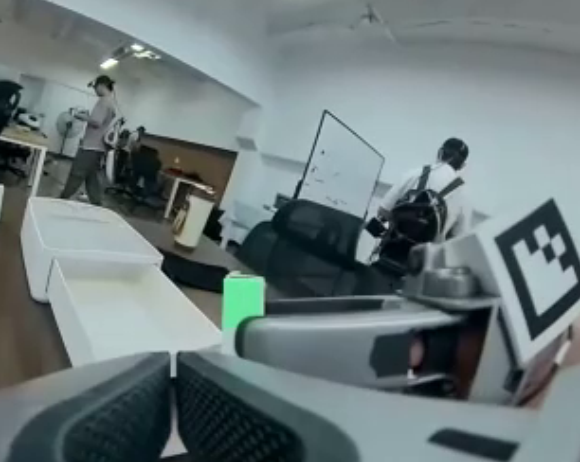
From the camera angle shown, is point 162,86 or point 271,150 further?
point 162,86

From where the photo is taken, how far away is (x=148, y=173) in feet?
12.21

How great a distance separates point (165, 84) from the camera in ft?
14.19

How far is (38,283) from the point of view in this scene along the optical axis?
0.27 meters

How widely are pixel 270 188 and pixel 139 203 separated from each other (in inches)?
81.94

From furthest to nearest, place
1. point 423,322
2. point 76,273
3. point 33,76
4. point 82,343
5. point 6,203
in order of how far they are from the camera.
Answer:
point 33,76
point 6,203
point 76,273
point 82,343
point 423,322

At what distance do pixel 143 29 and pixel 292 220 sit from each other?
108.66 inches

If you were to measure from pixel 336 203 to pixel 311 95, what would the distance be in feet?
5.70

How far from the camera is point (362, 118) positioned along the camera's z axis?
334.1 centimetres

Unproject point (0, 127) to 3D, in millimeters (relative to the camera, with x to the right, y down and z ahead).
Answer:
(-1499, -571, 939)

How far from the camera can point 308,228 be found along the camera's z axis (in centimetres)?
107.1

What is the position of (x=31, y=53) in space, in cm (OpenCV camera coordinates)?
(-357.8, -273.5, 256.3)

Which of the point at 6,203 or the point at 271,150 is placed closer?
the point at 6,203

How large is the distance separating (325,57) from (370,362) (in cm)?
417.8

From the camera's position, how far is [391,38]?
293.6 centimetres

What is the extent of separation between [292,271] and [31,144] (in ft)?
9.11

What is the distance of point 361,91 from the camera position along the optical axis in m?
3.36

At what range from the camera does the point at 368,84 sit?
3322mm

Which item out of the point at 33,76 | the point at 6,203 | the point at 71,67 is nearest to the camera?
the point at 6,203

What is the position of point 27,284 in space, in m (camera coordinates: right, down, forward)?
(-0.363, 0.090, 0.290)

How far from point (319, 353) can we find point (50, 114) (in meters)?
5.06

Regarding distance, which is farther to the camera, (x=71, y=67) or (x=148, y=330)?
(x=71, y=67)

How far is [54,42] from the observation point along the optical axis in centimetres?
277.1
